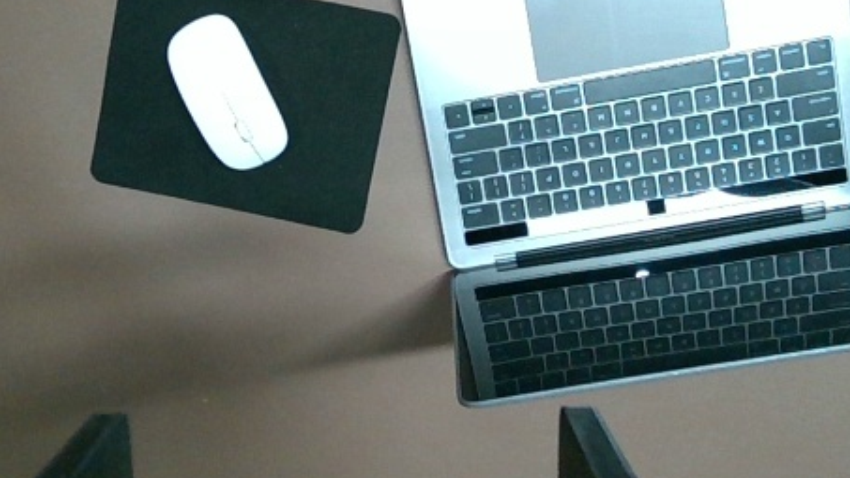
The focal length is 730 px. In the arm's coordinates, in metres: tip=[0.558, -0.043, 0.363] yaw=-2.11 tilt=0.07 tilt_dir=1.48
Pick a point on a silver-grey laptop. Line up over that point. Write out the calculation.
Silver-grey laptop: pixel (653, 89)
Where the gripper would land: (413, 177)
Error right in the image: about 0.169 m
Error up in the image: about 0.063 m
Image right, in the arm's axes = (cos(yaw), sin(yaw)) = (cos(-2.11), sin(-2.11)) = (-0.513, -0.858)
Image up, in the arm's axes = (-sin(yaw), cos(yaw)) = (0.858, -0.513)
Move = error right * image right + error up * image up = 0.169 * (-0.513, -0.858) + 0.063 * (0.858, -0.513) = (-0.033, -0.177) m
Goal = tip + move = (0.558, -0.043) + (-0.033, -0.177) = (0.525, -0.220) m
Length of the move = sqrt((-0.033)^2 + (-0.177)^2) = 0.180 m
Lined up before the move (within 0.02 m)? 0.180 >= 0.02, so no
